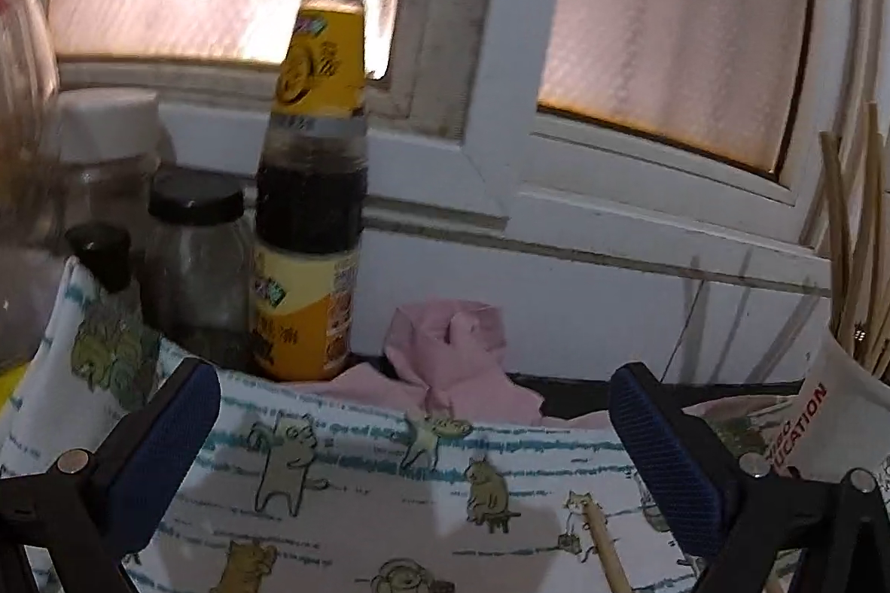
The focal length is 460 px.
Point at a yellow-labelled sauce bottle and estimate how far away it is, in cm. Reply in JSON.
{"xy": [315, 209], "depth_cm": 21.9}
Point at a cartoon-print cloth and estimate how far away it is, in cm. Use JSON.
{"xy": [382, 547], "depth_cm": 17.2}
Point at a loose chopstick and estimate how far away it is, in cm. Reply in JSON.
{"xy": [616, 570], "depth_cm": 15.9}
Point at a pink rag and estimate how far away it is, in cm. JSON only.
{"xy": [450, 352], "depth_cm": 25.5}
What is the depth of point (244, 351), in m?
0.262
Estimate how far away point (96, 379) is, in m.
0.136
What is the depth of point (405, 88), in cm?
28.1
